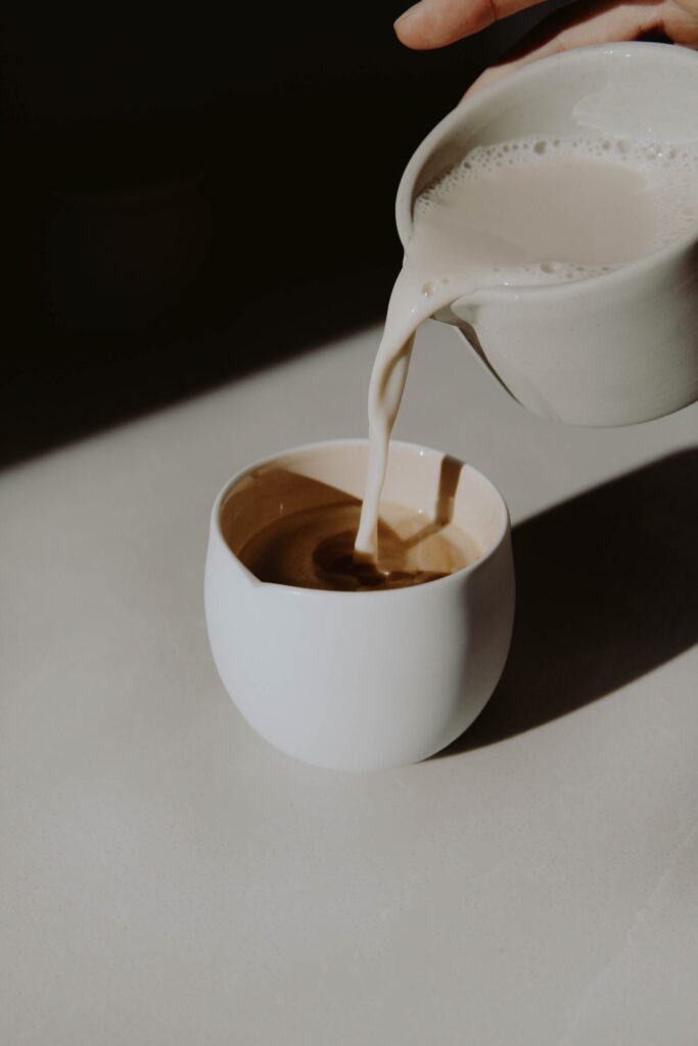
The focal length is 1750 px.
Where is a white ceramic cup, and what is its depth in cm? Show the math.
Position in the image: (365, 635)
Edge pixels: (328, 767), (403, 443)
Apparent size = √((403 - 328)² + (767 - 443)²) = 333 px
Actual size ≈ 8.7 cm
Distance from the camera = focal length · actual size / apparent size = 1750 · 8.7 / 333 = 45.7 cm
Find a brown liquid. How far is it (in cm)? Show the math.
Position in the image: (334, 558)
Edge pixels: (237, 554), (476, 550)
Apparent size = √((476 - 237)² + (554 - 550)²) = 239 px
Actual size ≈ 7.0 cm
Distance from the camera = focal length · actual size / apparent size = 1750 · 7.0 / 239 = 51.3 cm
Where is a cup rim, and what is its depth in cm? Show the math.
Position in the image: (365, 592)
Edge pixels: (211, 513), (510, 529)
Apparent size = √((510 - 211)² + (529 - 513)²) = 299 px
Actual size ≈ 8.1 cm
Distance from the camera = focal length · actual size / apparent size = 1750 · 8.1 / 299 = 47.4 cm
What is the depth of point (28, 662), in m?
0.535
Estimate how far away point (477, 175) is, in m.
0.500
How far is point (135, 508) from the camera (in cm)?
61.6
